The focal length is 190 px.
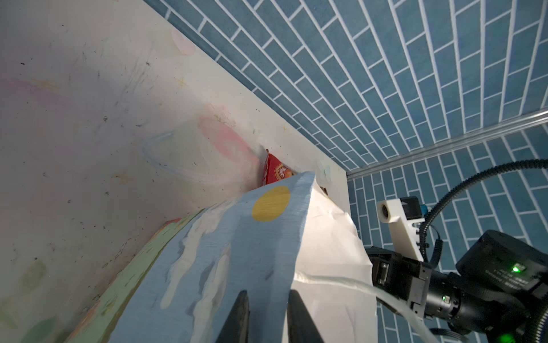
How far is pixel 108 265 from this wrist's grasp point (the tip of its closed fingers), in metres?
0.260

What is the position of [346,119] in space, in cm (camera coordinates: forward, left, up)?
(64.9, -26.8, 20.2)

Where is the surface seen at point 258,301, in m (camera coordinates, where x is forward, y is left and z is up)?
(0.080, 0.004, -0.046)

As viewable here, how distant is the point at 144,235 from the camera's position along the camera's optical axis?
283 millimetres

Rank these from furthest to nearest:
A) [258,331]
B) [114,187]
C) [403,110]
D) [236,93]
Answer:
[403,110] → [236,93] → [114,187] → [258,331]

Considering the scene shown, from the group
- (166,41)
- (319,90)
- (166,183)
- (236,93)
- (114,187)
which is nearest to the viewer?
(114,187)

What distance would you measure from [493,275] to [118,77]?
0.565m

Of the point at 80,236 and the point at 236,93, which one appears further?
the point at 236,93

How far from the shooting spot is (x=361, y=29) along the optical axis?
1.326 ft

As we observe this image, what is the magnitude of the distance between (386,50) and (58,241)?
661 mm

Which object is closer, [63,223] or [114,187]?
[63,223]

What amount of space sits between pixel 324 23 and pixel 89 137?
46.1cm

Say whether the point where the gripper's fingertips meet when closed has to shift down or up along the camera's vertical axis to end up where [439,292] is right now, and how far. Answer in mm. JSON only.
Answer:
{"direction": "down", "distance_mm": 76}

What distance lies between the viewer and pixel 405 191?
0.775m

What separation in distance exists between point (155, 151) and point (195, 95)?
5.93 inches

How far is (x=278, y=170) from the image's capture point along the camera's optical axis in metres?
0.457

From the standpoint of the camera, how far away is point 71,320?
0.705 feet

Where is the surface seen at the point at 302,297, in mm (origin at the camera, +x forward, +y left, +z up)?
(159, -29, -88)

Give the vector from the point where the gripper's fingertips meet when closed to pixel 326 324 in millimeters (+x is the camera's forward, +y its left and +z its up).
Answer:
(65, -50, -60)

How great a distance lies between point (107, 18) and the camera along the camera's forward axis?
1.035ft

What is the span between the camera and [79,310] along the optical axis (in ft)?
0.725

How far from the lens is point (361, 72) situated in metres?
0.495

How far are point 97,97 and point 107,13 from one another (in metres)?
0.151

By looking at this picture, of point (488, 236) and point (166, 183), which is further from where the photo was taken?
point (166, 183)

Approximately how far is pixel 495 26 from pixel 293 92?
1.394 feet

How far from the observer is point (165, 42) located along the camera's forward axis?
38.1 cm

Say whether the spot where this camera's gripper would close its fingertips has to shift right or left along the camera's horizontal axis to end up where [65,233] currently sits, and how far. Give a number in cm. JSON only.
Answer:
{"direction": "left", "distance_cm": 24.0}
